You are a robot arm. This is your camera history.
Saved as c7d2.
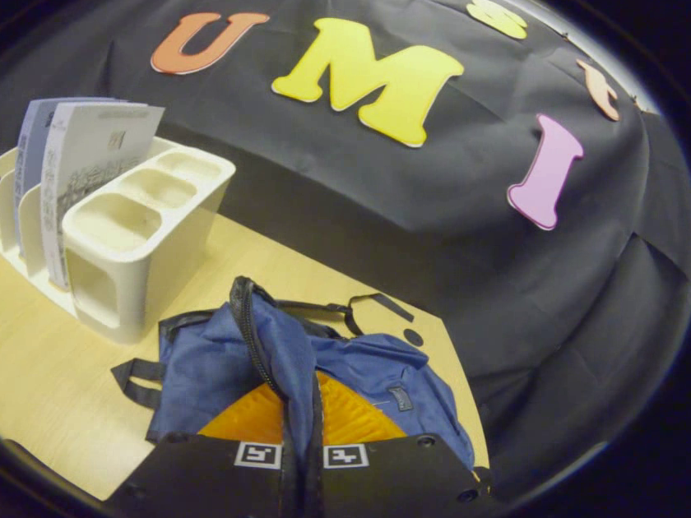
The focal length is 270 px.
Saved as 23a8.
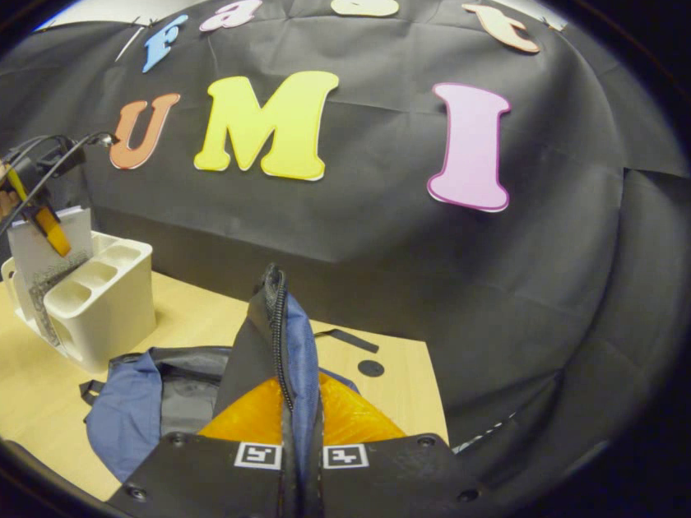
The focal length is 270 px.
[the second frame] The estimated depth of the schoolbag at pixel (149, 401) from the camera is 10.2 inches.
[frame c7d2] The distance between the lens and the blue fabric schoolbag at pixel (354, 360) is 13.2 inches.
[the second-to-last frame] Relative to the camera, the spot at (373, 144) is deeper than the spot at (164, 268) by 11.8 inches.
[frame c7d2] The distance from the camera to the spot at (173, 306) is 12.0 inches.
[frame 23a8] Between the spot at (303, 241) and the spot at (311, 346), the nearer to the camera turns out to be the spot at (311, 346).
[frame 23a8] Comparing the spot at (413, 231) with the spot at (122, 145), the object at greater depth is the spot at (122, 145).
